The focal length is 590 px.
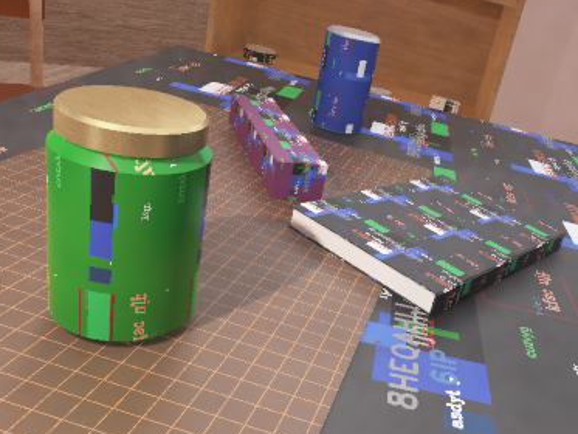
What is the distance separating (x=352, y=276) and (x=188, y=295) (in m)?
0.13

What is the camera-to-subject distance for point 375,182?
0.61m

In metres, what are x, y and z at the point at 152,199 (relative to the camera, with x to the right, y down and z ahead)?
(-0.060, -0.008, 0.289)

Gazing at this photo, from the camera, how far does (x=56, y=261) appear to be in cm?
31.1

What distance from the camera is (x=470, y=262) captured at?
0.43 metres

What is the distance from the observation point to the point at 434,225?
48.5 cm

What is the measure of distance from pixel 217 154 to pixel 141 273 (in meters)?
0.31

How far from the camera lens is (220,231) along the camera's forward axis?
456mm

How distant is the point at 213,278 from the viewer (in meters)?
0.40

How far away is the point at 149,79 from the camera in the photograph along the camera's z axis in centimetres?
81.4

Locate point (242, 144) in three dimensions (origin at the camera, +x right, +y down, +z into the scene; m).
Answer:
(-0.045, -0.073, 0.631)

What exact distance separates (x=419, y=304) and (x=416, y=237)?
7.5 centimetres

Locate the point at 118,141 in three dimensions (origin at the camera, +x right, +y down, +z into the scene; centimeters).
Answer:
(-7.2, -3.2, 27.7)

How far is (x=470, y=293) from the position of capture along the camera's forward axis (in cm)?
41.9

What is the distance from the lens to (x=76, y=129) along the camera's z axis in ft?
0.92
